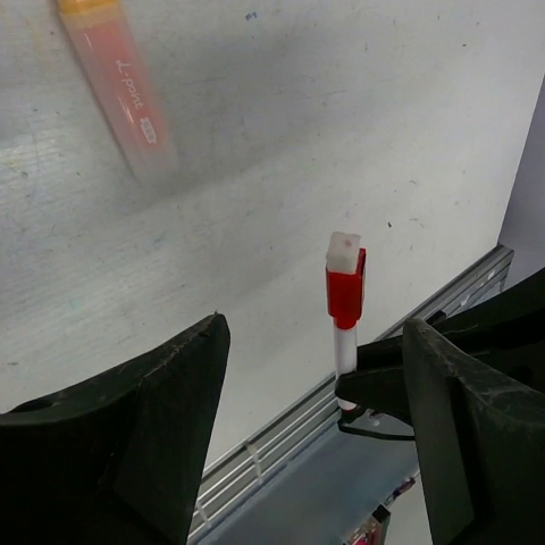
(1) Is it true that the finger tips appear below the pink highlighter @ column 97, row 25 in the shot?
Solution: Yes.
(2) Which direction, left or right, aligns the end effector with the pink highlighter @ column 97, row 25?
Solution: Left.
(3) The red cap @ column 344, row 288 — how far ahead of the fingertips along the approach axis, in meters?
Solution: 0.008 meters.
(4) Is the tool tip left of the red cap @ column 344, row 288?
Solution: Yes.
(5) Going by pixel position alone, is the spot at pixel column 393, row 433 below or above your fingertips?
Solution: Below.
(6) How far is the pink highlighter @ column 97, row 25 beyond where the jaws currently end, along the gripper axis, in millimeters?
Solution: 104 millimeters.
